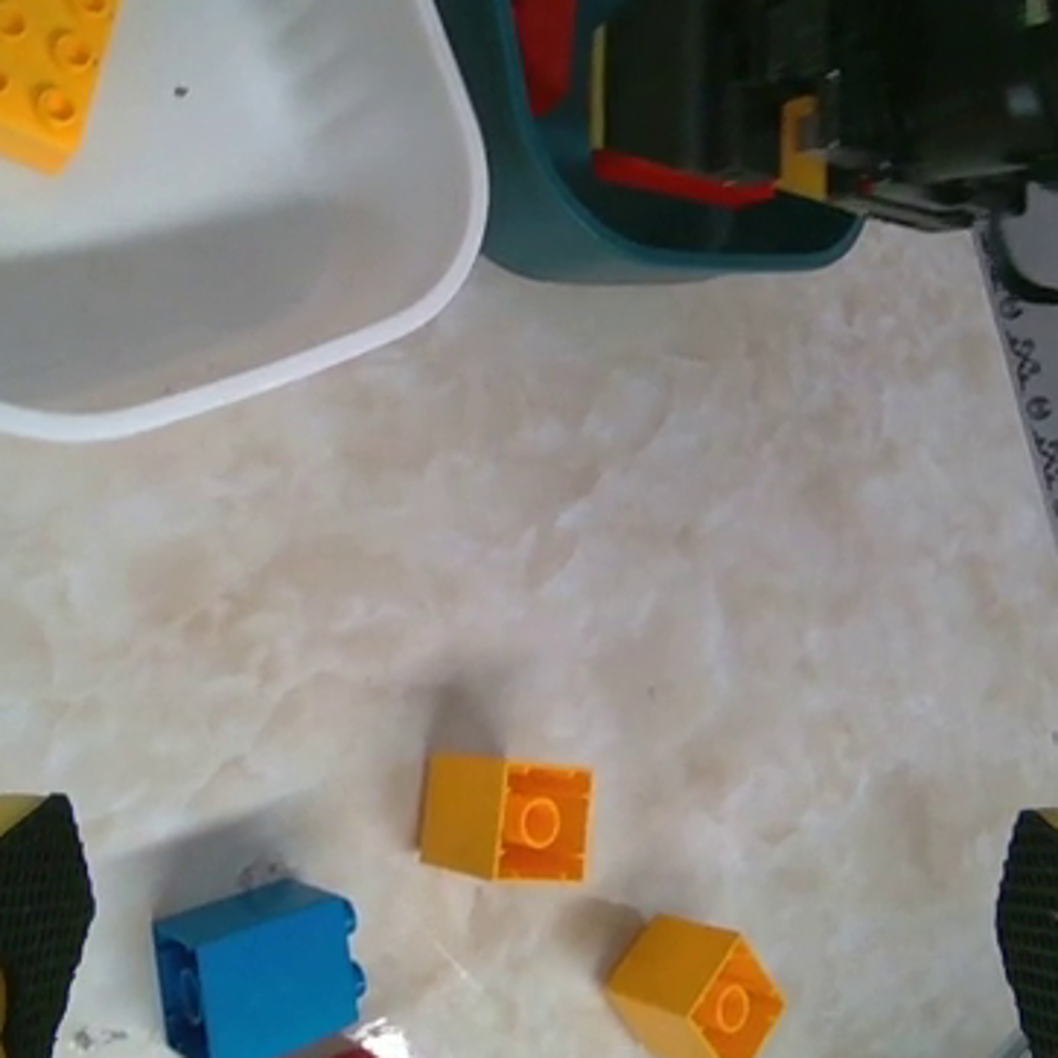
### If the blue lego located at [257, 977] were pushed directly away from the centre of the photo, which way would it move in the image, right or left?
left

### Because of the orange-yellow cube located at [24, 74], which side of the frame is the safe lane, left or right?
right

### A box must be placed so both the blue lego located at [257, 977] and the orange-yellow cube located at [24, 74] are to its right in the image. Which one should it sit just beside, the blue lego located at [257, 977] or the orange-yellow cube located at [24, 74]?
the orange-yellow cube

